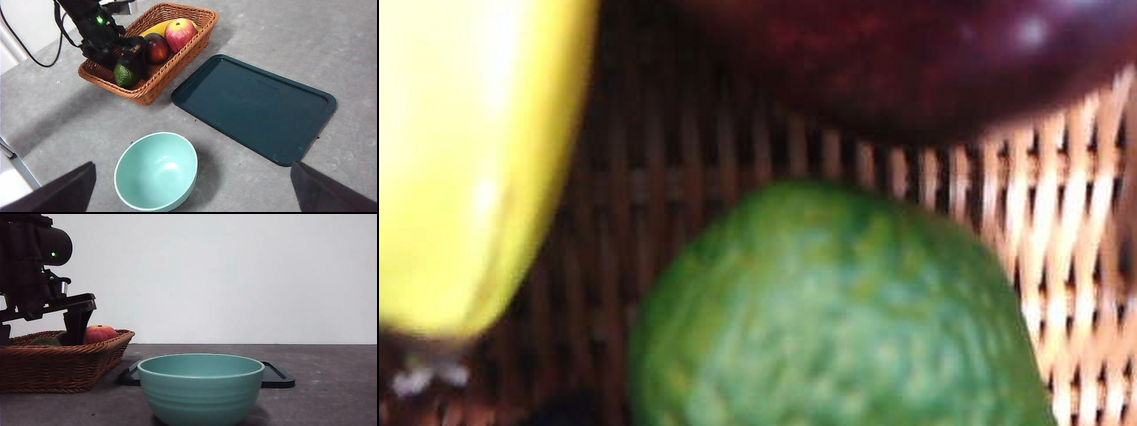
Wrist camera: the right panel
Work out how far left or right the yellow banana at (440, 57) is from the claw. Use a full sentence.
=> Seen from the wrist camera, the yellow banana at (440, 57) is offset from the fingertips by 4.7 centimetres left.
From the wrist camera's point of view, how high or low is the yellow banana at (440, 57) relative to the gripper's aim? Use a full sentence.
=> For the arm to point straight at the yellow banana at (440, 57), its up/down shift in the gripper's own frame is 5.7 centimetres up.
